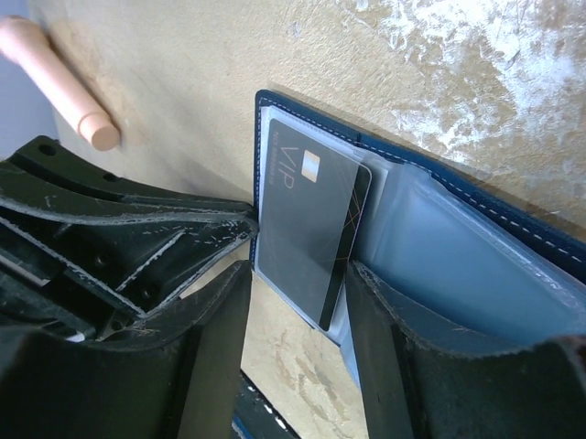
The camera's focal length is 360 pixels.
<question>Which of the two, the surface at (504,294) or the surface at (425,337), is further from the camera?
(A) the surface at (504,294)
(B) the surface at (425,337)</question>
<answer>A</answer>
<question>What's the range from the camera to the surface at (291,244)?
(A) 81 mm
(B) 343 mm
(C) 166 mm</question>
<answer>C</answer>
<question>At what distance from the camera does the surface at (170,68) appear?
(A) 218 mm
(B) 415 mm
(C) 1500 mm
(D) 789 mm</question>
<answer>A</answer>
